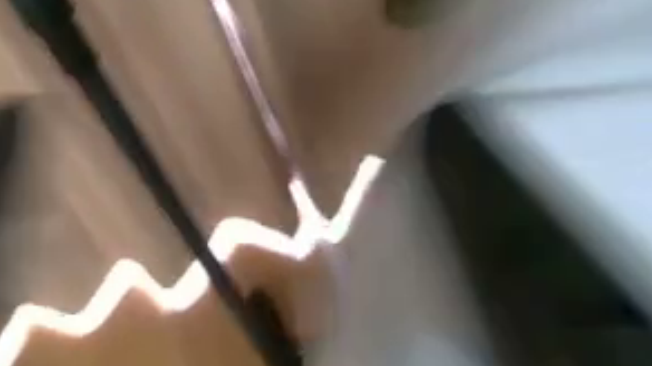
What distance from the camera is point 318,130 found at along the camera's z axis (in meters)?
0.982

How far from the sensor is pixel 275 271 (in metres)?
1.135

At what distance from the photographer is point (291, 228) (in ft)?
3.697

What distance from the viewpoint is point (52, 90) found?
73.9cm
